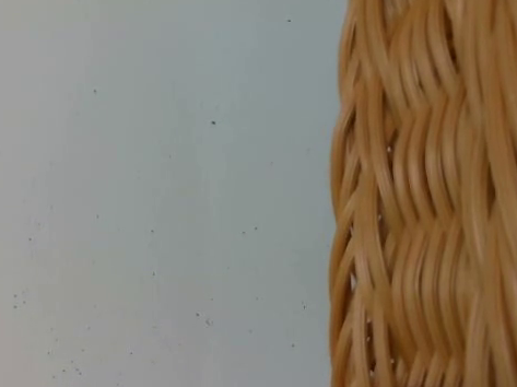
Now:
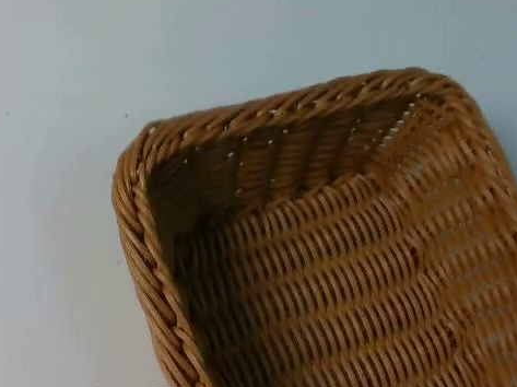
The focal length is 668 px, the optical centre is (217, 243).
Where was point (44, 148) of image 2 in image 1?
out of view
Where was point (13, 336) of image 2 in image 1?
out of view
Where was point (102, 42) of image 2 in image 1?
out of view
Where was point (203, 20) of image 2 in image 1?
out of view
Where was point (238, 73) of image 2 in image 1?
out of view
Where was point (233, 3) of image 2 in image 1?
out of view
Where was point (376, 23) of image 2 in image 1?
out of view
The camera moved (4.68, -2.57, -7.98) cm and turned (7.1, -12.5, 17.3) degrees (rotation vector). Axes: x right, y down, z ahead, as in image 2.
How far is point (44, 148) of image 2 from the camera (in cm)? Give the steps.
In image 1: out of view, so can't triangulate
Depth by eye ≈ 37.9 cm
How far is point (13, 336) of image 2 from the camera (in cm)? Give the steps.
In image 1: out of view, so can't triangulate
Depth by eye ≈ 34.2 cm
